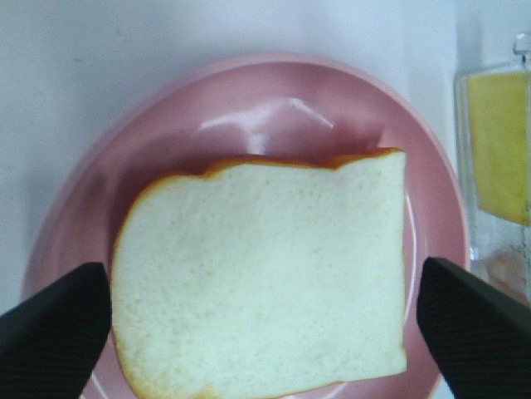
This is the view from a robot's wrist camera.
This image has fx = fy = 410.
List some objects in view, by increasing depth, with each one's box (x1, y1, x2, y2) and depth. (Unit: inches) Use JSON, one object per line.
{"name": "white bread slice", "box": [111, 149, 406, 399], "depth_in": 6.5}
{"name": "pink plate", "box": [24, 54, 467, 399], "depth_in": 7.3}
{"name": "yellow sponge", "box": [468, 72, 530, 225], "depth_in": 8.6}
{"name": "clear plastic container", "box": [455, 33, 531, 307], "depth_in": 8.8}

